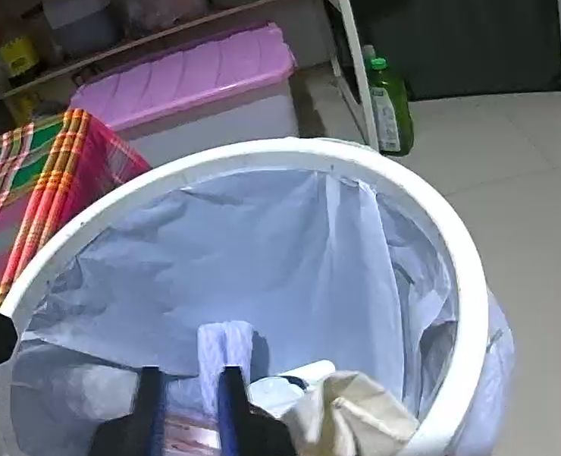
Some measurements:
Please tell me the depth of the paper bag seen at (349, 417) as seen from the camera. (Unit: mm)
Approximately 164 millimetres.
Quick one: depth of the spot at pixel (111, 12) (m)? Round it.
Looks like 1.07 metres.
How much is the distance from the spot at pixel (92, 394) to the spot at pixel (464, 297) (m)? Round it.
It's about 0.21 metres.
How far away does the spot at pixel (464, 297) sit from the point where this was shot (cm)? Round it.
Estimated at 17 centimetres.
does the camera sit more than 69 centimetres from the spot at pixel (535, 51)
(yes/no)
yes
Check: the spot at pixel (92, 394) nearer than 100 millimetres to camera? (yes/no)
no
